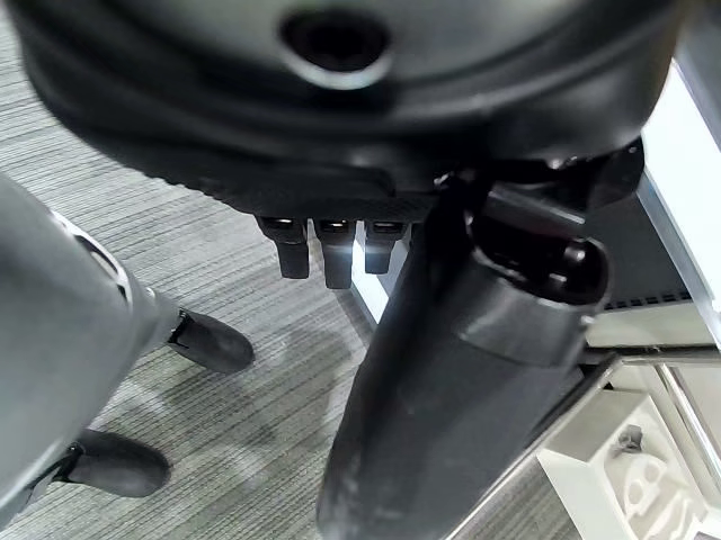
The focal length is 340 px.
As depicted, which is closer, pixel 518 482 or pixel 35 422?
pixel 35 422

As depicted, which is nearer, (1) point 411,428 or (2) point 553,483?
(1) point 411,428

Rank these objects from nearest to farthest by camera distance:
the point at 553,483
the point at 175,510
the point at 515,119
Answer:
1. the point at 515,119
2. the point at 175,510
3. the point at 553,483

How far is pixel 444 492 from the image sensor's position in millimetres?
71

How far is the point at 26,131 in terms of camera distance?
1.806ft

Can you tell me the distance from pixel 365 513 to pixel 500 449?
1.42 inches

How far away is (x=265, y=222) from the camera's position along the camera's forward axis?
0.114m

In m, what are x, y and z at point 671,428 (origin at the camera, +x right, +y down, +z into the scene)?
(0.554, 0.271, 0.632)

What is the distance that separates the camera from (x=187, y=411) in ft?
1.808

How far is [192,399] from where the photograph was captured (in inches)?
21.85

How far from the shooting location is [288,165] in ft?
0.190

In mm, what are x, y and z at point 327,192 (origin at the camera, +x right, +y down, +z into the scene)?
(-10, -18, 68)

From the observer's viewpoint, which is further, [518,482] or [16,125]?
[518,482]

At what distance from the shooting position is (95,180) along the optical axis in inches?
22.36

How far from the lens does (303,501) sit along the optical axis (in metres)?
0.587

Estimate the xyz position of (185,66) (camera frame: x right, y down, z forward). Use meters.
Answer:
(-0.026, -0.029, 0.046)

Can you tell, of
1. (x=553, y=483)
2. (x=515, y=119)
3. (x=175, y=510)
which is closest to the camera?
(x=515, y=119)

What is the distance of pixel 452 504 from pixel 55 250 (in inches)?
8.85

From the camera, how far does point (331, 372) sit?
633 millimetres

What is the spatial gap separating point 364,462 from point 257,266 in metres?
0.588

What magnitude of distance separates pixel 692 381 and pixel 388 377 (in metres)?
0.742

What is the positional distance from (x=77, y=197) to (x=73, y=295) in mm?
515

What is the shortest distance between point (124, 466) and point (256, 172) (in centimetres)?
58.6
